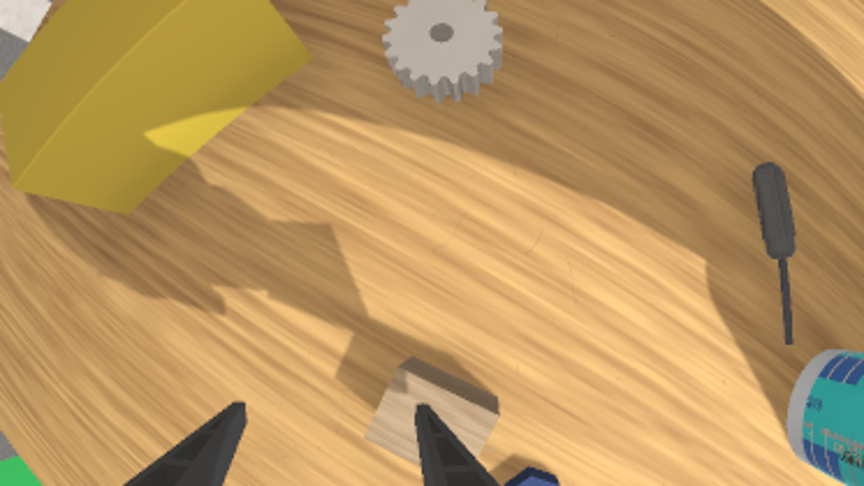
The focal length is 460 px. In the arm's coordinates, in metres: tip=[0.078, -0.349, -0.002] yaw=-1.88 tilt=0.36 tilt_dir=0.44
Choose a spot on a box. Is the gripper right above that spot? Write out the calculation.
Box: pixel (142, 68)
Going straight down, the gripper lands at: (371, 385)
Gap right in the image ≈ -0.083 m
Gap up in the image ≈ 0.141 m
Image right, in the arm's axes = (cos(yaw), sin(yaw)) = (cos(-1.88), sin(-1.88)) = (-0.304, -0.953)
Image up, in the arm's axes = (-sin(yaw), cos(yaw)) = (0.953, -0.304)
Move = gap right × image right + gap up × image up = -0.083 × (-0.304, -0.953) + 0.141 × (0.953, -0.304) = (0.160, 0.036) m
Goal = tip + move = (0.078, -0.349) + (0.160, 0.036) = (0.238, -0.313) m
Distance to move = √(0.160² + 0.036²) = 0.164 m
Lined up (within 0.02 m)? 0.164 ≥ 0.02, so no
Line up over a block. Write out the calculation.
Block: pixel (443, 401)
Going straight down, the gripper lands at: (371, 385)
Gap right in the image ≈ 0.039 m
Gap up in the image ≈ 0.001 m
Image right, in the arm's axes = (cos(yaw), sin(yaw)) = (cos(-1.88), sin(-1.88)) = (-0.304, -0.953)
Image up, in the arm's axes = (-sin(yaw), cos(yaw)) = (0.953, -0.304)
Move = gap right × image right + gap up × image up = 0.039 × (-0.304, -0.953) + 0.001 × (0.953, -0.304) = (-0.011, -0.037) m
Goal = tip + move = (0.078, -0.349) + (-0.011, -0.037) = (0.067, -0.386) m
Distance to move = √((-0.011)² + (-0.037)²) = 0.039 m
Lined up before the move (within 0.02 m)? 0.039 ≥ 0.02, so no
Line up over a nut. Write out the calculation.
Nut: pixel (545, 482)
Going straight down, the gripper lands at: (371, 385)
Gap right in the image ≈ 0.084 m
Gap up in the image ≈ -0.042 m
Image right, in the arm's axes = (cos(yaw), sin(yaw)) = (cos(-1.88), sin(-1.88)) = (-0.304, -0.953)
Image up, in the arm's axes = (-sin(yaw), cos(yaw)) = (0.953, -0.304)
Move = gap right × image right + gap up × image up = 0.084 × (-0.304, -0.953) + (-0.042) × (0.953, -0.304) = (-0.066, -0.067) m
Goal = tip + move = (0.078, -0.349) + (-0.066, -0.067) = (0.012, -0.416) m
Distance to move = √((-0.066)² + (-0.067)²) = 0.094 m
Lined up before the move (within 0.02 m)? 0.094 ≥ 0.02, so no
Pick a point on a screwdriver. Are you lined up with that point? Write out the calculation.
Screwdriver: pixel (777, 227)
Going straight down, the gripper lands at: (371, 385)
Gap right in the image ≈ 0.200 m
Gap up in the image ≈ 0.072 m
Image right, in the arm's axes = (cos(yaw), sin(yaw)) = (cos(-1.88), sin(-1.88)) = (-0.304, -0.953)
Image up, in the arm's axes = (-sin(yaw), cos(yaw)) = (0.953, -0.304)
Move = gap right × image right + gap up × image up = 0.200 × (-0.304, -0.953) + 0.072 × (0.953, -0.304) = (0.008, -0.212) m
Goal = tip + move = (0.078, -0.349) + (0.008, -0.212) = (0.086, -0.561) m
Distance to move = √(0.008² + (-0.212)²) = 0.212 m
Lined up (within 0.02 m)? 0.212 ≥ 0.02, so no
